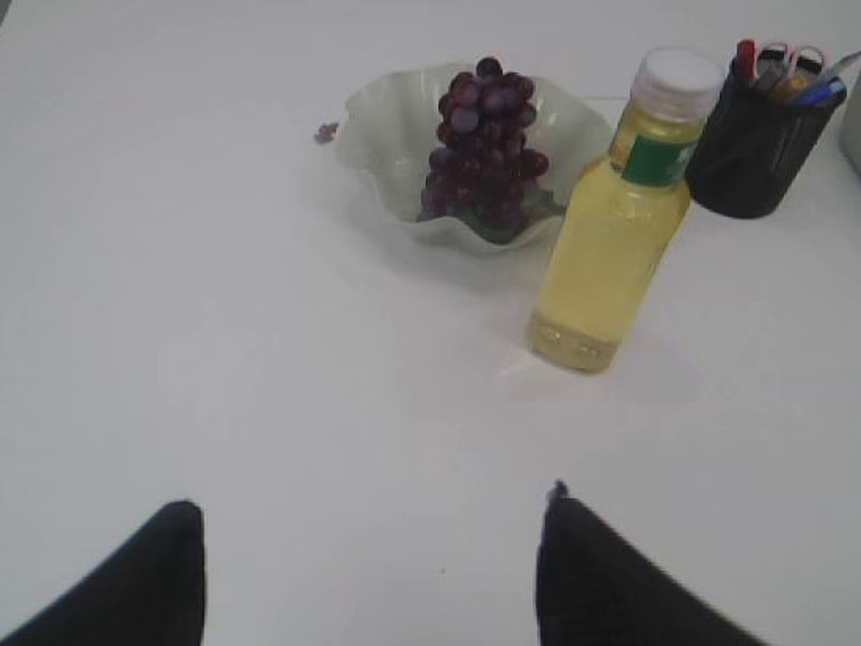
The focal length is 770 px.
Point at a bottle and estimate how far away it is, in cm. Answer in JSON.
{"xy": [610, 250], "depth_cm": 43.3}
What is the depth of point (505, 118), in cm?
52.6
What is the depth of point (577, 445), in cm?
46.8
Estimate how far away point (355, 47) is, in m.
0.763
